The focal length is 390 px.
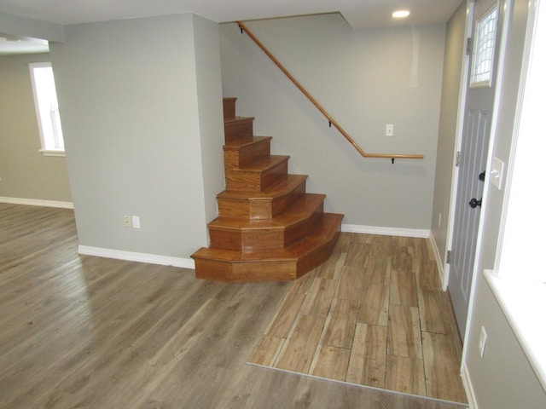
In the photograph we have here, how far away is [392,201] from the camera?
401cm

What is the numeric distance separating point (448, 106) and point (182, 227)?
242cm

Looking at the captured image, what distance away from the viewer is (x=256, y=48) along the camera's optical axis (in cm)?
402

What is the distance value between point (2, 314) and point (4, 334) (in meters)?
0.29

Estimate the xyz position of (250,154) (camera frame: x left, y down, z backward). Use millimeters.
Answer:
(217, -479, -3752)

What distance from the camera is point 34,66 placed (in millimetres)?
5027

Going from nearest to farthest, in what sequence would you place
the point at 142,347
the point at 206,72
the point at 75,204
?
the point at 142,347, the point at 206,72, the point at 75,204

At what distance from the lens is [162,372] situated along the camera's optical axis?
2.12 m

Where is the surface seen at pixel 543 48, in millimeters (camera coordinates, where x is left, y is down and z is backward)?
(-894, -514, -1291)

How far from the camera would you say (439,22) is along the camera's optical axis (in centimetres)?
345

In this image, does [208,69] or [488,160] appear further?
[208,69]

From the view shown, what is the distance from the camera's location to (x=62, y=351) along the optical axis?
2.31 meters

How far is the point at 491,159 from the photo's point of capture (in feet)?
5.66

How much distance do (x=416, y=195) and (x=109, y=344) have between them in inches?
120

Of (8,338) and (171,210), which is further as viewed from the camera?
(171,210)

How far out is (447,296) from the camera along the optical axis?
2.80 meters

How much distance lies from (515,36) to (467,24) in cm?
112

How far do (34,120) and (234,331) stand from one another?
447 centimetres

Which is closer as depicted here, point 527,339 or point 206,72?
point 527,339

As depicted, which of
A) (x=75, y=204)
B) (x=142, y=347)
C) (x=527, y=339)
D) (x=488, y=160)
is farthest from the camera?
(x=75, y=204)

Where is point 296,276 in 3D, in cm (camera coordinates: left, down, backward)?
(-19, 58, -313)

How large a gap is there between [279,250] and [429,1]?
214 centimetres

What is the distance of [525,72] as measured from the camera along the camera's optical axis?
52.9 inches
